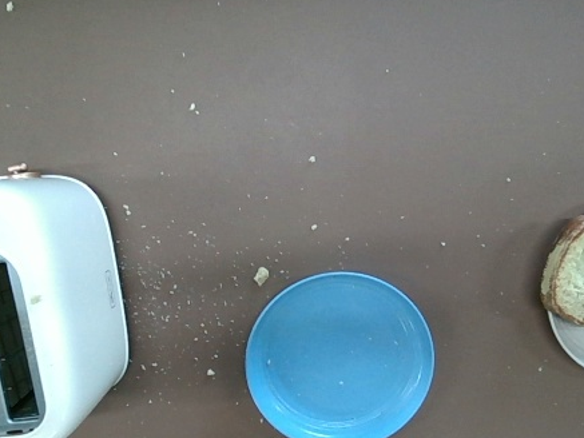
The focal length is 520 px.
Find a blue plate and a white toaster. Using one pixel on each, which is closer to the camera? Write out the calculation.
Blue plate: pixel (340, 359), depth ≈ 56.1 cm
White toaster: pixel (62, 282), depth ≈ 40.4 cm
Compare the depths: 40.4 < 56.1
Answer: white toaster
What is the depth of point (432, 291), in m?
0.553
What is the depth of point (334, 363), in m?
0.562
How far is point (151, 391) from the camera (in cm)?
57.6
